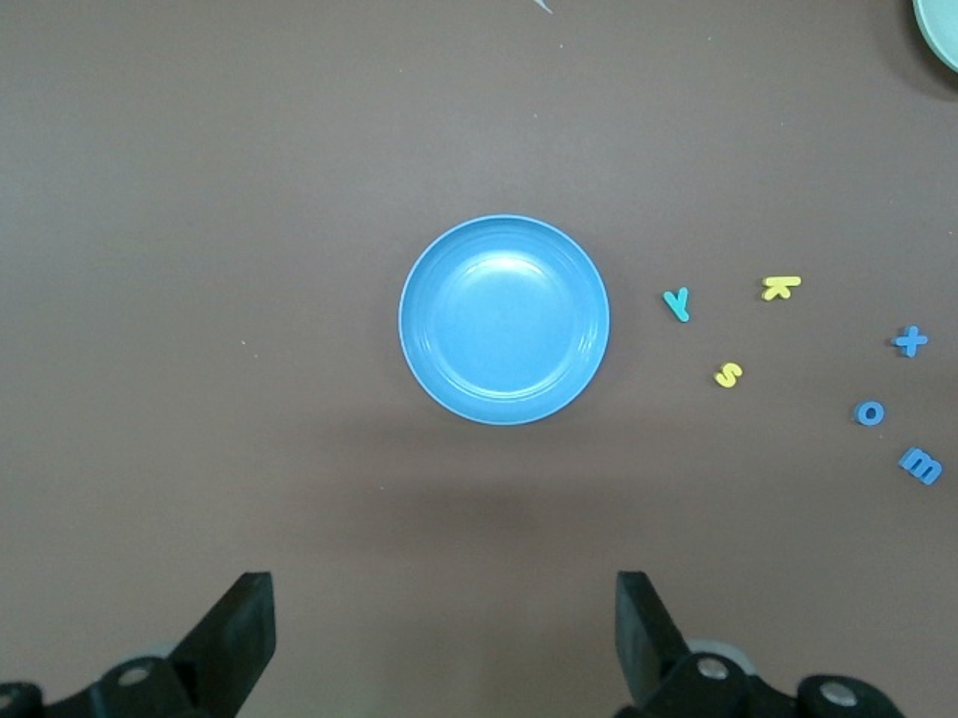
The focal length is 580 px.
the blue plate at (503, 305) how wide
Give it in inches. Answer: 7.7
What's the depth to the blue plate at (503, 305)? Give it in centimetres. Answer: 56.1
